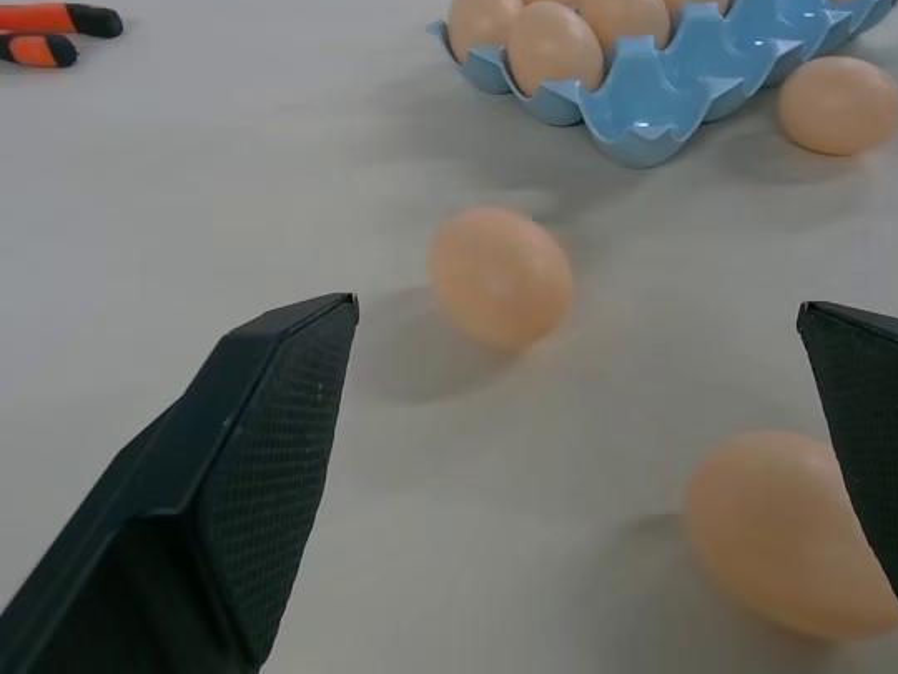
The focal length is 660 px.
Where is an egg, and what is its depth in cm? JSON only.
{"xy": [840, 107], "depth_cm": 25.8}
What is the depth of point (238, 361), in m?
0.072
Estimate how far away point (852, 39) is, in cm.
35.5
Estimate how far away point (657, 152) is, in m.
0.255
